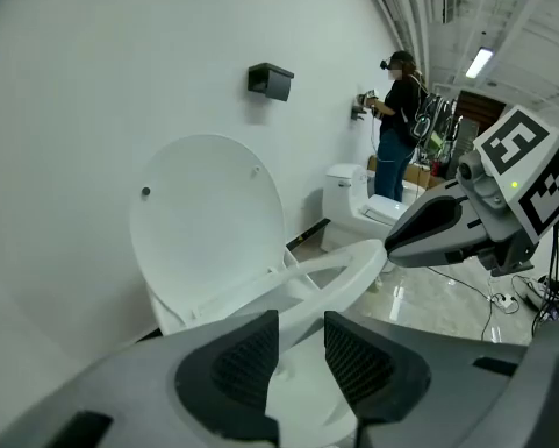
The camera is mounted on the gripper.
[INFO] point (357, 224) depth from viewpoint: 1097 mm.
[INFO] farther from lens, point (375, 296) or point (272, 91): Point (375, 296).
[INFO] estimated depth of point (172, 132): 527 mm.
[INFO] camera depth of point (385, 281): 1088 mm.
[INFO] Euclidean point (407, 170)–point (380, 254): 2275 mm.
[INFO] more distant: point (407, 170) or point (380, 254): Point (407, 170).
